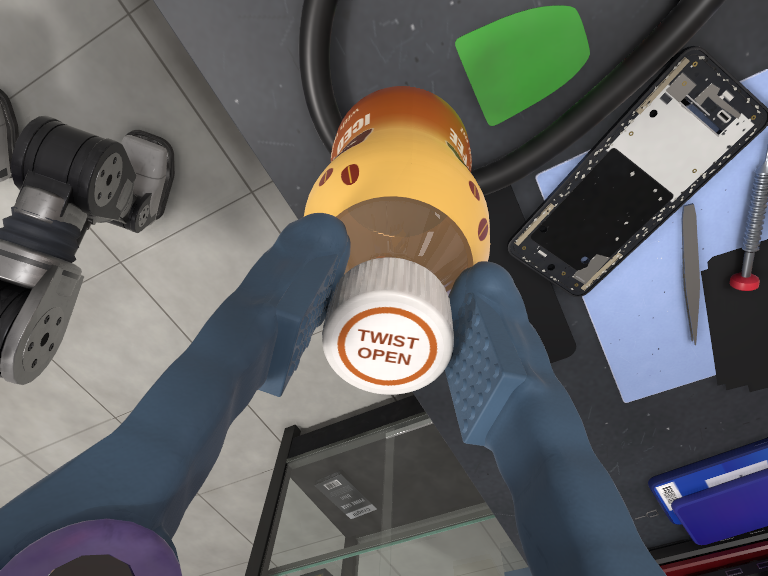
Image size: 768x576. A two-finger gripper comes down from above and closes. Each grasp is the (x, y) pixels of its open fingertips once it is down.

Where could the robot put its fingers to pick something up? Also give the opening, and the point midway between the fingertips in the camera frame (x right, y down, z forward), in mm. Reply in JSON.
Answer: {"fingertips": [[667, 292], [712, 283]], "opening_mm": 30, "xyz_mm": [222, 0, 372]}

